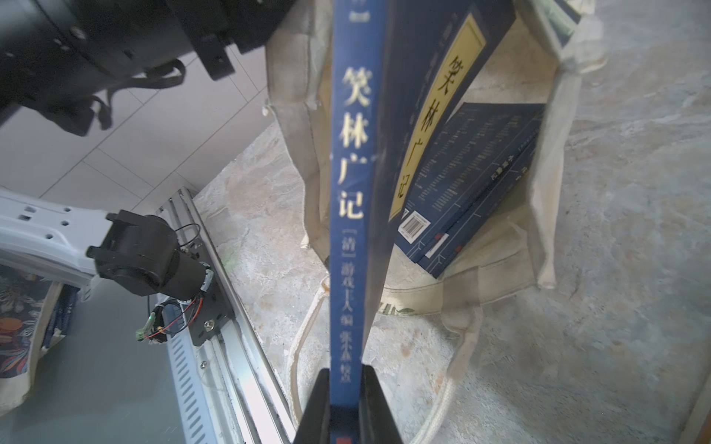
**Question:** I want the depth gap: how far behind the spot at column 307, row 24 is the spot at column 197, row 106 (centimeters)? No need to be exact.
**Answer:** 43 cm.

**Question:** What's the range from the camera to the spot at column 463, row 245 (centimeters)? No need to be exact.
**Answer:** 28 cm.

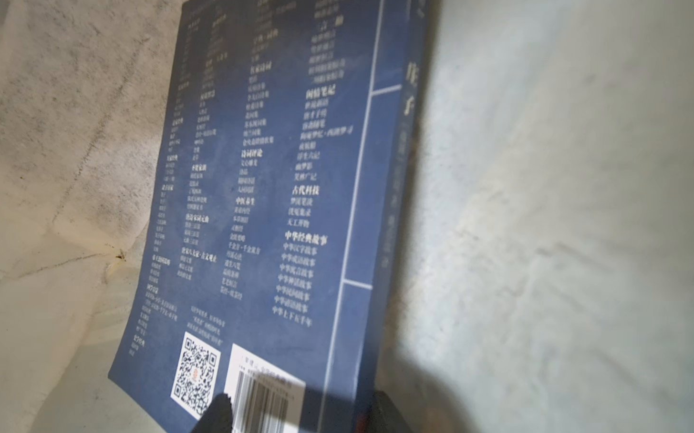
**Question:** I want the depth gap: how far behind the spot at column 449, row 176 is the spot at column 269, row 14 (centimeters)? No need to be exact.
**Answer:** 4 cm.

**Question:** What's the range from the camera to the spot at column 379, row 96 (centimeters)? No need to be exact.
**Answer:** 10 cm.

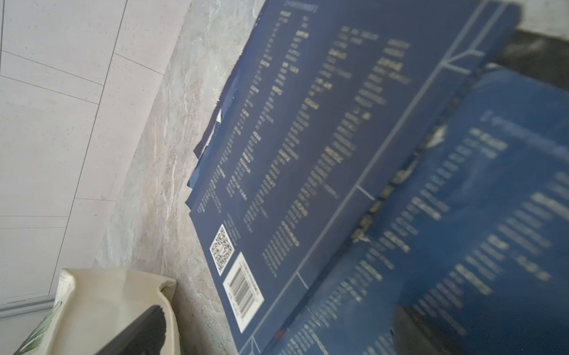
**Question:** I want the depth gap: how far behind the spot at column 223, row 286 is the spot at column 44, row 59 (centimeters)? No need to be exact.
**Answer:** 15 cm.

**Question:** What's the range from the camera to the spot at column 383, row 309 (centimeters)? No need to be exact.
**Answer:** 11 cm.

